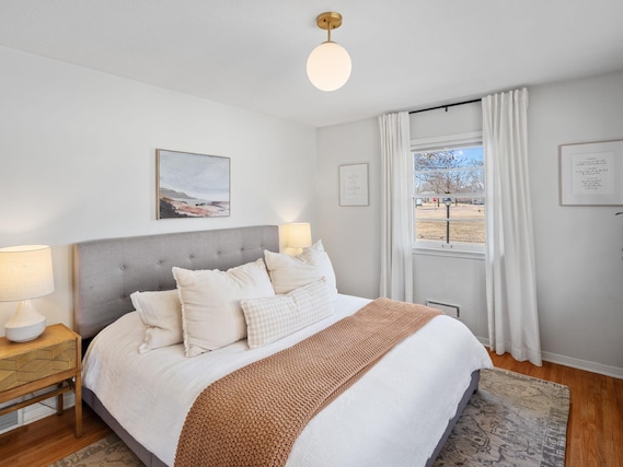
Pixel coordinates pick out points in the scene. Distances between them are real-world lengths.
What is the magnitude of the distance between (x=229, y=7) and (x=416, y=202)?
8.92 feet

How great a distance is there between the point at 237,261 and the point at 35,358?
1.67 meters

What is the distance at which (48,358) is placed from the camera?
1875 mm

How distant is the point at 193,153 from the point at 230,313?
62.6 inches

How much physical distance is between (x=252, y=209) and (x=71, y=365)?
2.05 m

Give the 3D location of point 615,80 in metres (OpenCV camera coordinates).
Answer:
(2.35, -1.18, 2.64)

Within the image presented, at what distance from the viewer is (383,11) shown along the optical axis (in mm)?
1740

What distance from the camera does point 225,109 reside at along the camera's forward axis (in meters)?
3.22

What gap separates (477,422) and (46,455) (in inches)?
103

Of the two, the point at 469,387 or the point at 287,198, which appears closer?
the point at 469,387

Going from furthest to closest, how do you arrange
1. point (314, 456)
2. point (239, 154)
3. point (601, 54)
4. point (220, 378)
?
point (239, 154) > point (601, 54) > point (220, 378) > point (314, 456)

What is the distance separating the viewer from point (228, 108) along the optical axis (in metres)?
3.25

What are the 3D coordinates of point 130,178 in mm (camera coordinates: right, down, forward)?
(-1402, -424, 2557)

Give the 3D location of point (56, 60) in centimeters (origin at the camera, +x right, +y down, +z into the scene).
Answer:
(-169, -115, 217)

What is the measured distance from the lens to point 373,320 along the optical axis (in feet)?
7.68

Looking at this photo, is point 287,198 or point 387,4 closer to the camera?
point 387,4

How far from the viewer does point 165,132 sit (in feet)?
9.03

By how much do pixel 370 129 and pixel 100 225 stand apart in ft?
9.57

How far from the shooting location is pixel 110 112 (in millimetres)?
2430

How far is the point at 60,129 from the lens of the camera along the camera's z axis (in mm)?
2202

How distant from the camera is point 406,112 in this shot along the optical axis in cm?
355

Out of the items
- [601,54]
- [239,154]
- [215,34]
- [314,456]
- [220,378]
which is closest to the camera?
[314,456]

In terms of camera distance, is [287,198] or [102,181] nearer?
[102,181]
